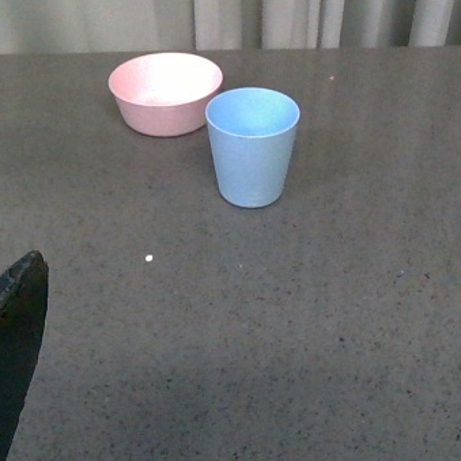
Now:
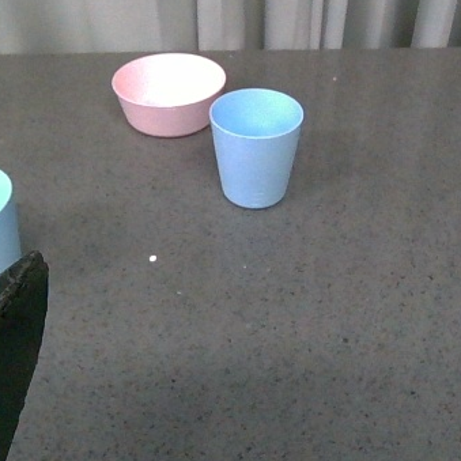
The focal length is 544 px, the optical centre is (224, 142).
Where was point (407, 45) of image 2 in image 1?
[404, 44]
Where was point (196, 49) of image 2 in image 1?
[193, 48]
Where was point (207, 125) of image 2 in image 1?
[203, 125]
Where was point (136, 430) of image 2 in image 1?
[132, 430]
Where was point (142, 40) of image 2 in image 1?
[138, 39]
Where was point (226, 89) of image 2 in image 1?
[222, 88]
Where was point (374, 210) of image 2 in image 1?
[371, 208]
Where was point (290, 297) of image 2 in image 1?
[286, 296]
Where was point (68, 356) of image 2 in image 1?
[64, 357]
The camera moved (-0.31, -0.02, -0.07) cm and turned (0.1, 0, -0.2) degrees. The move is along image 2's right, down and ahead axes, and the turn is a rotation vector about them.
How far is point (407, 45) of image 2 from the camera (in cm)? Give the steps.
Match in image 1: (404, 44)
Lens distortion: small
Without the rotation = (404, 44) rotated by (-0.1, 0, 0.2) degrees = (404, 46)
Disparity in x = 404 − 407 = -3 px, too small to triangulate
Depth ≈ 77.9 cm
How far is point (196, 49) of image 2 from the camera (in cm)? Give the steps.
Match in image 1: (193, 48)
Lens distortion: small
Without the rotation = (193, 48) rotated by (-0.1, 0, 0.2) degrees = (193, 49)
Disparity in x = 193 − 196 = -3 px, too small to triangulate
Depth ≈ 76.0 cm
